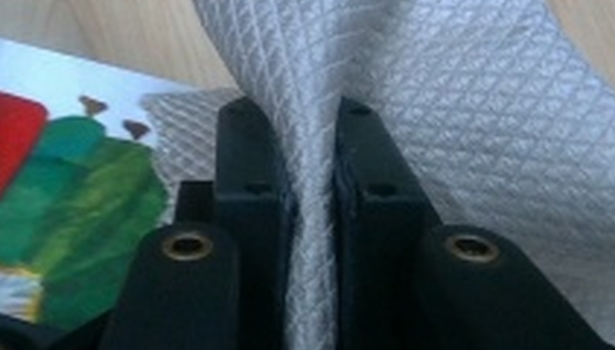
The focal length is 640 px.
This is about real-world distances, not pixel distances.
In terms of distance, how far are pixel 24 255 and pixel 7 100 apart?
0.129ft

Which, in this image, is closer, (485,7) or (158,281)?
(158,281)

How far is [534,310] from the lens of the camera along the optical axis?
0.214 feet

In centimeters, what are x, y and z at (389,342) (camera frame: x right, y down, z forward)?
(1.0, 2.1, 8.4)

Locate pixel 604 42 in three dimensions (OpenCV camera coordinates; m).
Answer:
(0.132, -0.060, 0.297)

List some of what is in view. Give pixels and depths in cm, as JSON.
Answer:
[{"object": "picture book", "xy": [36, 179], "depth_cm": 11.5}]

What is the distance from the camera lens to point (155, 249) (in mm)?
71

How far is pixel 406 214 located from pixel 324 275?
14 mm

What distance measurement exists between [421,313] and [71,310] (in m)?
0.05

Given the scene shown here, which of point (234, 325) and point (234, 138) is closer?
point (234, 325)

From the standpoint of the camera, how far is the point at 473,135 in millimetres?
118

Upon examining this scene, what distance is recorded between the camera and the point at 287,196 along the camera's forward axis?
0.09 meters

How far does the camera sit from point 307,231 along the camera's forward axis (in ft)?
0.28

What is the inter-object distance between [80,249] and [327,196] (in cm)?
4.8

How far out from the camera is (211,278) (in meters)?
0.07

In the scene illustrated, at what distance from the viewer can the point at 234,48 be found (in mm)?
106

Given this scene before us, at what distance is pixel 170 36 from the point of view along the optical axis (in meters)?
0.26
